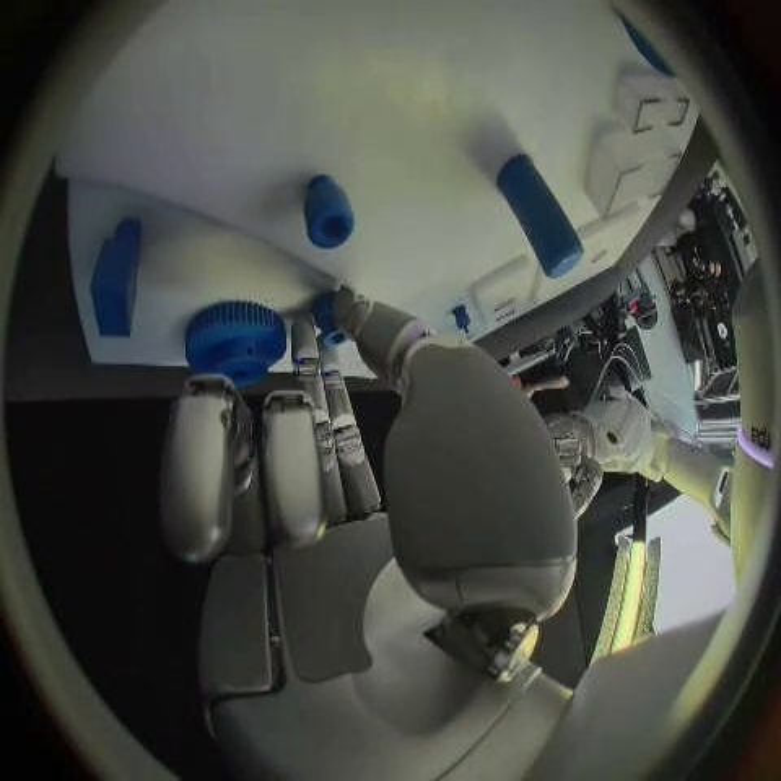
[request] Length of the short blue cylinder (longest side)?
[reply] ~1.9 cm
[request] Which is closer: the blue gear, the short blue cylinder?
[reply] the short blue cylinder
